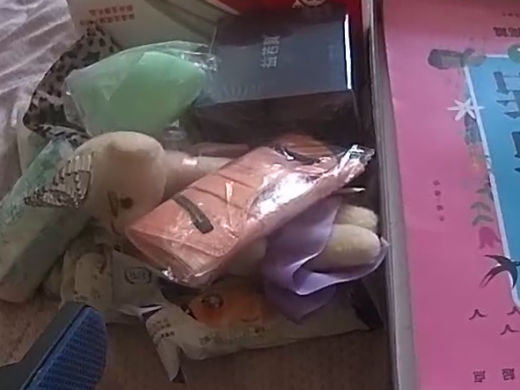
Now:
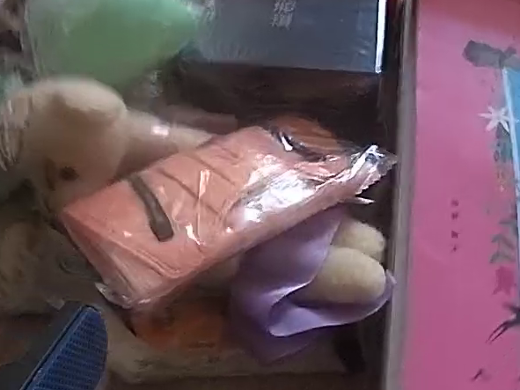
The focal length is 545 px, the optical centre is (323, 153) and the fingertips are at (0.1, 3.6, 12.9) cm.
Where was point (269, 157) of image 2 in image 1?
[275, 166]
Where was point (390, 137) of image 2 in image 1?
[370, 138]
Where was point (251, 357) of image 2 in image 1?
[287, 321]
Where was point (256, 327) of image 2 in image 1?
[285, 292]
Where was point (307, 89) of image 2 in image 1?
[297, 112]
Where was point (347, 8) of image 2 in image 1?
[319, 43]
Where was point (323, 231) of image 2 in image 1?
[326, 215]
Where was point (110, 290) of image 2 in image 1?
[172, 273]
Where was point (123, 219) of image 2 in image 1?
[174, 224]
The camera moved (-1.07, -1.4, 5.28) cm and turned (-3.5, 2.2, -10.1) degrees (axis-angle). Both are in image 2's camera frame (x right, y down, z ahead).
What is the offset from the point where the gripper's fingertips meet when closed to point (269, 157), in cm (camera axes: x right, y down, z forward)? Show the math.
Same point in image 1: (275, 166)
Lens distortion: small
Corrected for the turn = (275, 166) rotated by (3.5, -2.2, 10.1) degrees = (255, 122)
Shift in y = 122 - 157 = -35 px
Pixels from centre = 122 - 153 = -31 px
Depth = (focal length · move down - pixels from centre · move ahead) / shift = (545 · (-1.4) - (-31) · 5.28) / (-35) = (-763 - (-163.68)) / (-35) = -599.32 / (-35) = 17.1 cm
Right of the camera = (x - centre x) · depth / focal length = (269 - 323) · 17.1 / 545 = -1.7 cm
Down from the camera = (y - centre y) · depth / focal length = (157 - 153) · 17.1 / 545 = 0.1 cm
Offset = (right, down, depth) - fingertips = (-1.7, 0.1, 17.1) - (0.1, 3.6, 12.9) = (-1.8, -3.5, 4.2) cm
Is that point where the fingertips would close? no
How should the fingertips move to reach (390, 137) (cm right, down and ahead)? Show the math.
Same point in image 1: (370, 138)
Lens distortion: small
Corrected for the turn = (370, 138) rotated by (3.5, -2.2, 10.1) degrees = (354, 111)
Shift in x = 354 - 390 = -36 px
Pixels from centre = 354 - 323 = 31 px
Depth = (focal length · move right - pixels from centre · move ahead) / shift = (545 · (-1.07) - 31 · 5.28) / (-36) = (-583.15 - 163.68) / (-36) = -746.83 / (-36) = 20.7 cm
Right of the camera = (x - centre x) · depth / focal length = (390 - 323) · 20.7 / 545 = 2.5 cm
Down from the camera = (y - centre y) · depth / focal length = (137 - 153) · 20.7 / 545 = -0.6 cm
Offset = (right, down, depth) - fingertips = (2.5, -0.6, 20.7) - (0.1, 3.6, 12.9) = (2.4, -4.2, 7.8) cm
Is that point where the fingertips would close? no
